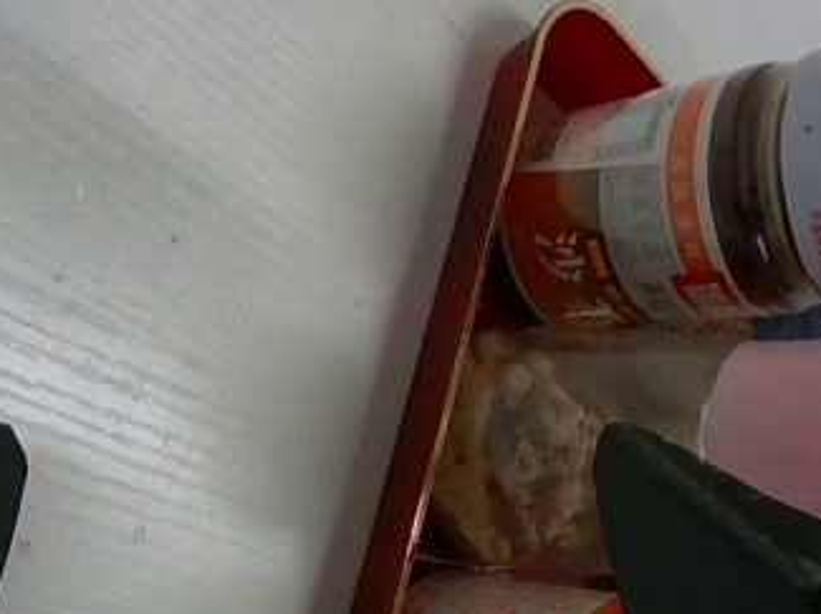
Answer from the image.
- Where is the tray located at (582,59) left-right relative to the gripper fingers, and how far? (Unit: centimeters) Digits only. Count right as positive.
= 8
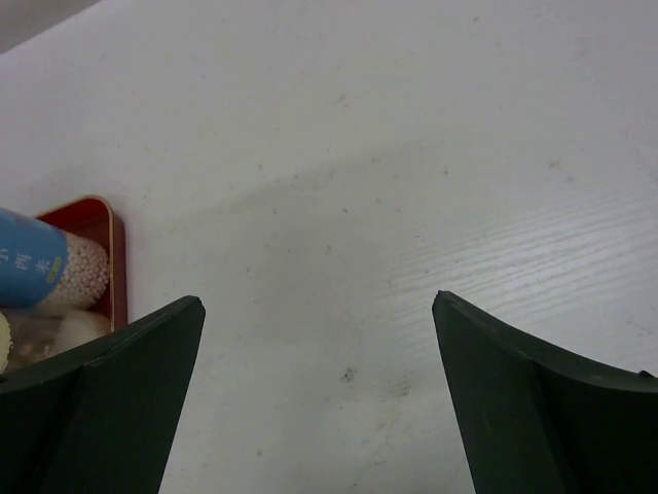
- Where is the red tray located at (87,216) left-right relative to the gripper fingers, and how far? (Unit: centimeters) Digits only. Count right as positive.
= -19
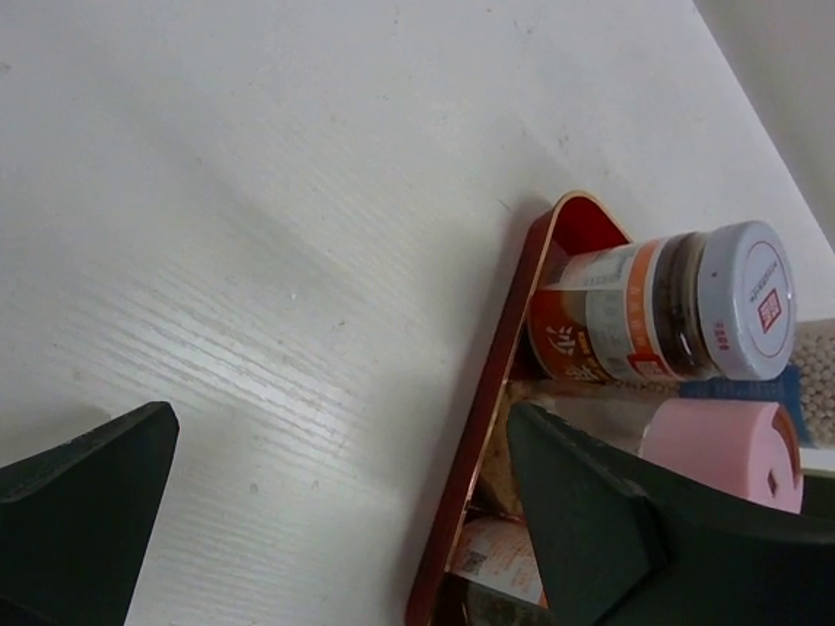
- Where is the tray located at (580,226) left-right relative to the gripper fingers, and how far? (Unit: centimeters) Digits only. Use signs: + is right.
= 12
